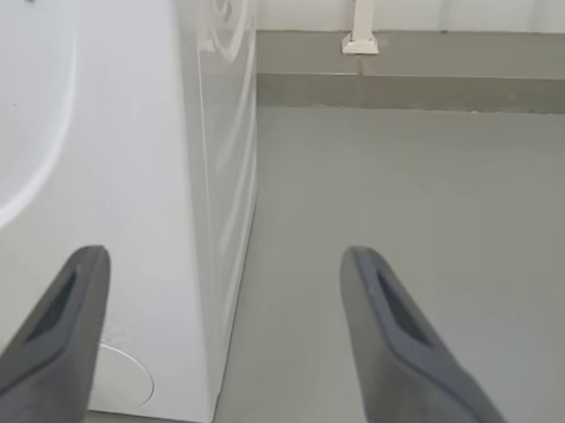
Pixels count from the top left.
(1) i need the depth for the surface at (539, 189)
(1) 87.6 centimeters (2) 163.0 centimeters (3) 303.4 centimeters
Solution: (1)
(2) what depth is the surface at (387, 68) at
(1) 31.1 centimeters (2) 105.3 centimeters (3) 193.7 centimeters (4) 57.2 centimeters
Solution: (2)
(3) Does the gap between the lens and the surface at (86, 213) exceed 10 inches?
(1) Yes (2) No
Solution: (1)
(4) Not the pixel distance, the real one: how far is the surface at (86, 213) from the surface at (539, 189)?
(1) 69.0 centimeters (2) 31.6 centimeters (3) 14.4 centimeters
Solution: (1)
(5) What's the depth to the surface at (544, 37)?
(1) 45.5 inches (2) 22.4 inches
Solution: (1)
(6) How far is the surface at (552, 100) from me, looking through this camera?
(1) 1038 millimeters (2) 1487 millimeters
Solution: (1)
